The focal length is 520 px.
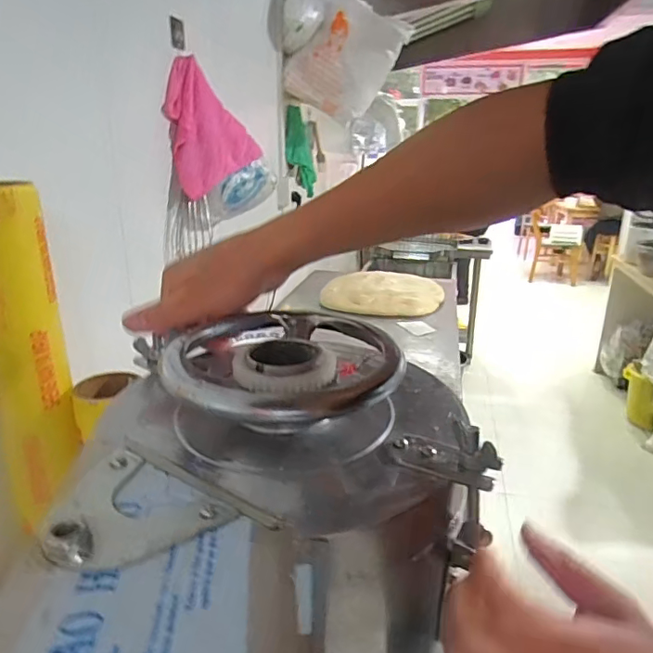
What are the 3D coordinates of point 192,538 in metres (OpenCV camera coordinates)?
(-0.062, 0.098, 0.241)

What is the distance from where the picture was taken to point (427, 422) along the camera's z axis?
0.34m

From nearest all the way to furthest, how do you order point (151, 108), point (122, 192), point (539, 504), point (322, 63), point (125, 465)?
point (125, 465), point (151, 108), point (122, 192), point (322, 63), point (539, 504)

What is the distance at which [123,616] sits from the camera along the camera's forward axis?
0.669 ft

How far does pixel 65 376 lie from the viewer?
65.9 centimetres

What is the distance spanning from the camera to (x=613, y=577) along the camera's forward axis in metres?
1.80

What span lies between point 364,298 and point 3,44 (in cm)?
119.1

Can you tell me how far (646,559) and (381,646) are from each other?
198.2cm

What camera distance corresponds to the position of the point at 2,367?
61.7 centimetres

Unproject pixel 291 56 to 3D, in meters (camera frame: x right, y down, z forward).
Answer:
(-0.102, -0.793, 1.529)

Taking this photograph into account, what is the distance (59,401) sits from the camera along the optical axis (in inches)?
25.70

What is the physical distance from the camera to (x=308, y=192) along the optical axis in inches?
70.18

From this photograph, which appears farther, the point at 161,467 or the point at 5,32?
the point at 5,32

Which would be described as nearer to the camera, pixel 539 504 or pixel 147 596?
pixel 147 596

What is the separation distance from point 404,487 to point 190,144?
0.90 metres

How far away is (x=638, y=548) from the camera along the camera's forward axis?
186.4 cm

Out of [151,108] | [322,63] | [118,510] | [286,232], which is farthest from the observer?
[322,63]

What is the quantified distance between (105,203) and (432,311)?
40.65 inches

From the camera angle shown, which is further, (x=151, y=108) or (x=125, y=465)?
(x=151, y=108)

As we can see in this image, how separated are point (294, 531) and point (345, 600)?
0.162 ft

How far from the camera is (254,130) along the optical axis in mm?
1708

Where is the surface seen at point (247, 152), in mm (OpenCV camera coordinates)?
(-167, -367, 1099)

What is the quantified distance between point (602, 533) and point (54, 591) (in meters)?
2.33
